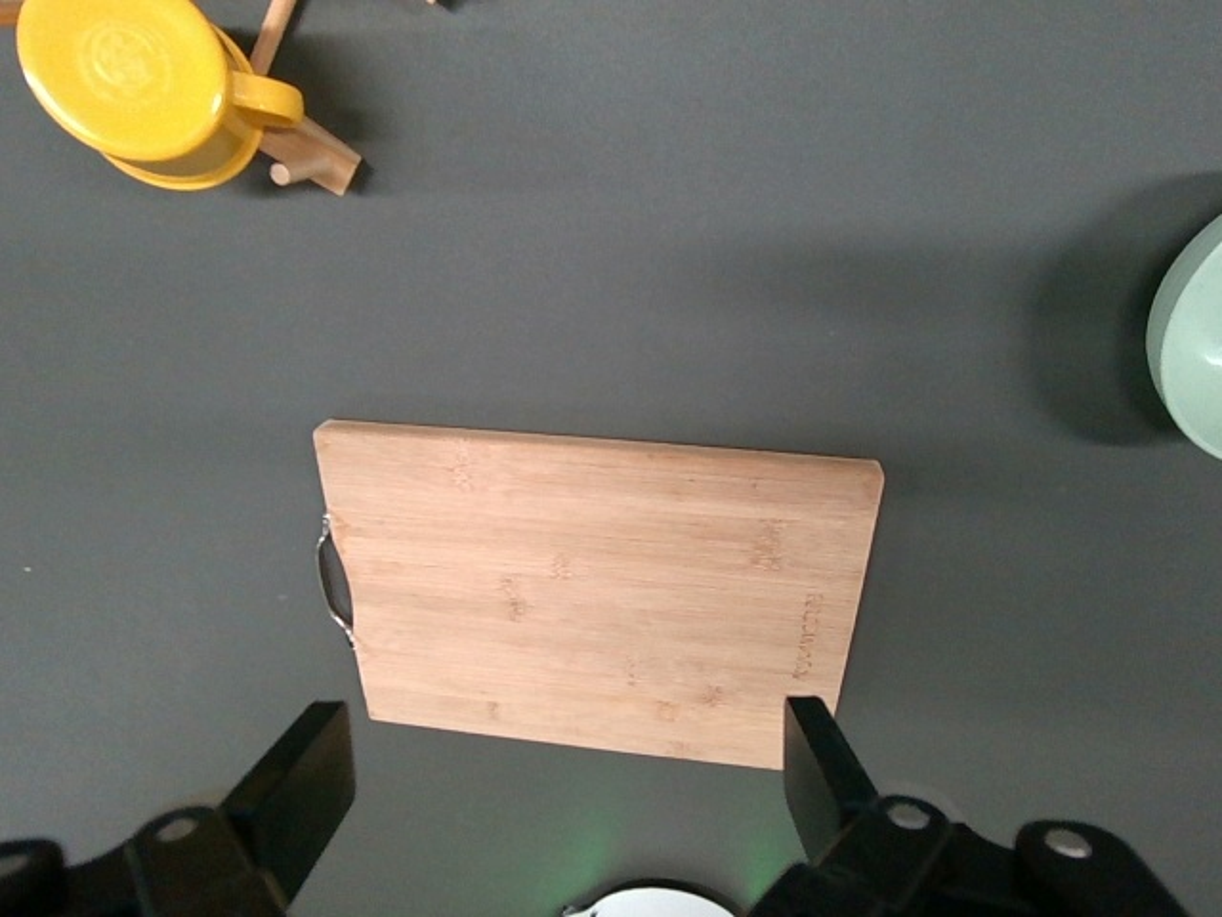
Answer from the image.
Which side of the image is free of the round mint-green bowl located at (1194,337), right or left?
left
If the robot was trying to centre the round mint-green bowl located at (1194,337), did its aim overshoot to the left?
yes
